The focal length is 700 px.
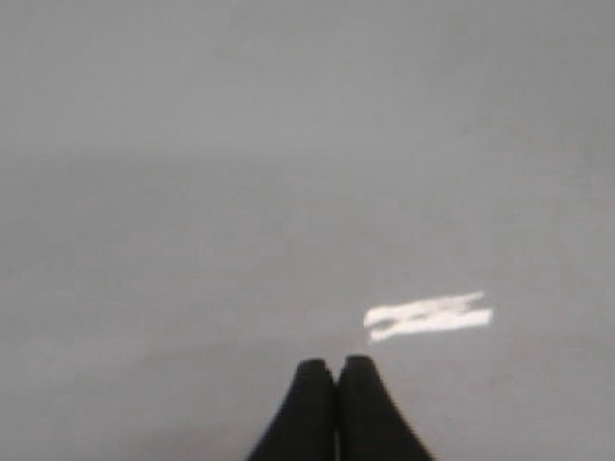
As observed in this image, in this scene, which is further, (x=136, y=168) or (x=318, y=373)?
(x=136, y=168)

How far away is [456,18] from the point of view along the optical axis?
164 mm

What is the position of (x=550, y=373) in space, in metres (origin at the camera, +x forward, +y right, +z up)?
(0.175, 0.061, -0.036)

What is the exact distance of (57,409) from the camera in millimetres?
174

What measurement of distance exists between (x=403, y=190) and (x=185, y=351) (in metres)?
0.07

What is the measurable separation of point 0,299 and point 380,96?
103mm

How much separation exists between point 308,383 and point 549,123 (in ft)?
0.34

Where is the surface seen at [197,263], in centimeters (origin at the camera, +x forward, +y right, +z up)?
(17.2, -2.7, -0.8)

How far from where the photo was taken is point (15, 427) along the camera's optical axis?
17.5 centimetres

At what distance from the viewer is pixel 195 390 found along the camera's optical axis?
174 millimetres

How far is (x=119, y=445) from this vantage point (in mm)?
176

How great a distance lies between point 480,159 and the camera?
0.17 metres

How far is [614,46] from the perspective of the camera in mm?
165

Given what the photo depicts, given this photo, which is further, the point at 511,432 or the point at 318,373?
the point at 511,432

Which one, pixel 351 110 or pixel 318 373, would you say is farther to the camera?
pixel 351 110

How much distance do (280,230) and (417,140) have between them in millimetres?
40

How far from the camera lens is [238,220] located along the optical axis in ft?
0.56

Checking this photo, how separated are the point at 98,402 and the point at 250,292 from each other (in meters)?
0.04

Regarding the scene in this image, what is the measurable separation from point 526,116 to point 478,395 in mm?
69

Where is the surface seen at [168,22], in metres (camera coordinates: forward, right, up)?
(0.168, -0.033, 0.049)

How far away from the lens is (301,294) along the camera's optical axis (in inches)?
6.82
